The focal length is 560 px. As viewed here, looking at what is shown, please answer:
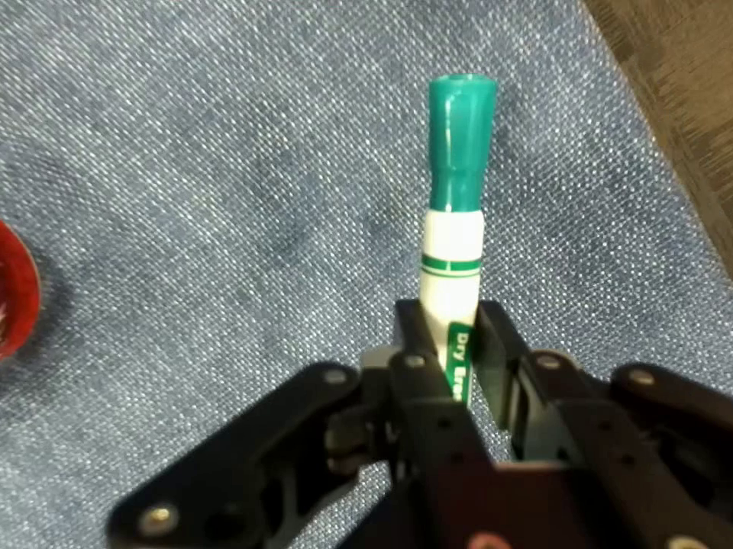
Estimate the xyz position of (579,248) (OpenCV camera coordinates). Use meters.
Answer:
(0.106, -0.013, 0.284)

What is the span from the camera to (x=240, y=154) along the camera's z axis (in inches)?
10.25

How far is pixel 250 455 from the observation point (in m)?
0.094

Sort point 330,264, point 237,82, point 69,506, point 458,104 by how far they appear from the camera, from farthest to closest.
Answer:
point 69,506
point 330,264
point 237,82
point 458,104

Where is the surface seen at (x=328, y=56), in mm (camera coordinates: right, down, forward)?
(-17, -98, 251)

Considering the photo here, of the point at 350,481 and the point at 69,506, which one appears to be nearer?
the point at 350,481

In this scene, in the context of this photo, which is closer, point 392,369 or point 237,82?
point 392,369

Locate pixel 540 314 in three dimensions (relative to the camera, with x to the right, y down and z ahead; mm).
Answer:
(89, 21, 292)

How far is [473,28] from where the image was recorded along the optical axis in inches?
9.84

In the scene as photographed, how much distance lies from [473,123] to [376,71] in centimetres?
11.8

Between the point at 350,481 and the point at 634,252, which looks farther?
the point at 634,252

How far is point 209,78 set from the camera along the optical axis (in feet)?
0.824

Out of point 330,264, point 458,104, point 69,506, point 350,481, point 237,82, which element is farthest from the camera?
point 69,506

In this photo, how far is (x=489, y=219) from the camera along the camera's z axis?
27.5 cm

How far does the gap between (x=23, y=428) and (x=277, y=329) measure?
0.150 metres

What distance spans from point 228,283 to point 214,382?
56mm

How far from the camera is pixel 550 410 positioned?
0.355 ft

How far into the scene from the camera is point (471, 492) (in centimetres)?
8.0

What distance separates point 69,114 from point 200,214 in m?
0.073

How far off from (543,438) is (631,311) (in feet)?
0.688

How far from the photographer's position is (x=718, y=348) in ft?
1.005

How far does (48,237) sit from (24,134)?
4.9 centimetres

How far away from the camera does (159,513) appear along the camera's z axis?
8.2 centimetres
